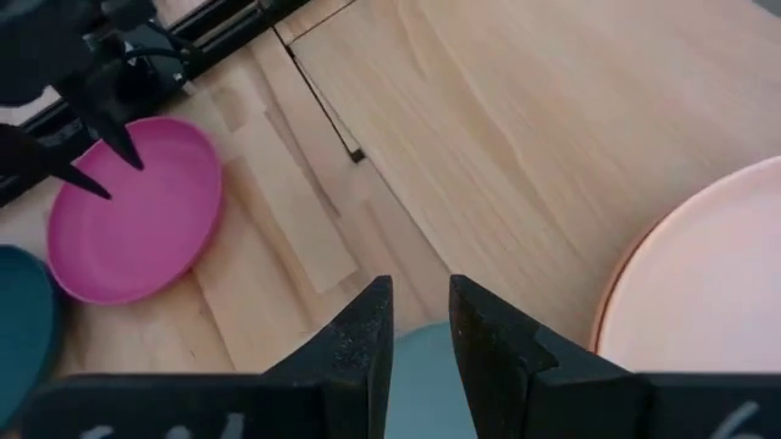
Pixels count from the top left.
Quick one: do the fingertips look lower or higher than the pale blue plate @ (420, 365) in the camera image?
higher

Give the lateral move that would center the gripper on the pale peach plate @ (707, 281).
right by 10.6 cm

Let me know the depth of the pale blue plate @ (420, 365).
30.9 cm

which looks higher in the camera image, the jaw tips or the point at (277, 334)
the jaw tips

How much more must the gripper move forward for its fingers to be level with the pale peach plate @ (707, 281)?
3.0 cm

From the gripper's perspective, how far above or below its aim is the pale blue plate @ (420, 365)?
down by 15.8 cm

